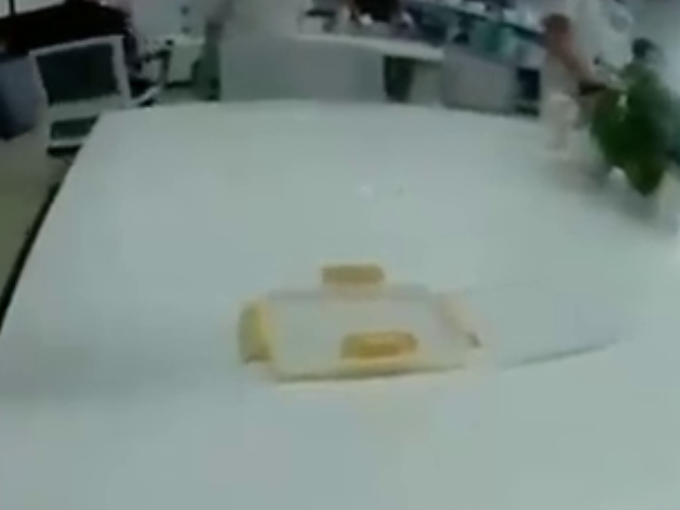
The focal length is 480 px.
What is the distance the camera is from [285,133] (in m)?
0.901

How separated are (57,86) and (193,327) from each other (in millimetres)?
1989

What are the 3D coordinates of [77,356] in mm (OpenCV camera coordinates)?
(-218, 76, 342)

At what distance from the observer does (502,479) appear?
0.941 ft

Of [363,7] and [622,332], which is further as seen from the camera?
[363,7]

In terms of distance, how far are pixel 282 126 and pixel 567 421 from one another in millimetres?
781

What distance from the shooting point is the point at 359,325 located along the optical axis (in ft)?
1.352

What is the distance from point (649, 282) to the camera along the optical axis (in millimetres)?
575

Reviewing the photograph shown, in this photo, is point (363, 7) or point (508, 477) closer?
point (508, 477)

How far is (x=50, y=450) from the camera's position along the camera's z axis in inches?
10.29

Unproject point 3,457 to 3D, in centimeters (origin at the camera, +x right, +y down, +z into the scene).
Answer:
(-23.8, 13.0, 24.8)

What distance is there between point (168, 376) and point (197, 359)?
0.095 feet

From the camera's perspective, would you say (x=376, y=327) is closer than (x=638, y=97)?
Yes

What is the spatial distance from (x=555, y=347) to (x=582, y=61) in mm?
1413

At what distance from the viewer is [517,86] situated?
9.158 feet

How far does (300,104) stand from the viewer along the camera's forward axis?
3.753 ft

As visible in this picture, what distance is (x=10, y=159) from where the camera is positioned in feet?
9.563
